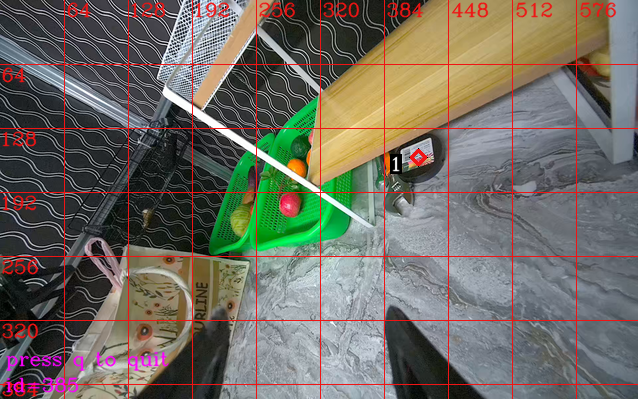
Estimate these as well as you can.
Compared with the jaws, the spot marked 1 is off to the right.
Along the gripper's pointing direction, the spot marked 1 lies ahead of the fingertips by 29.6 centimeters.
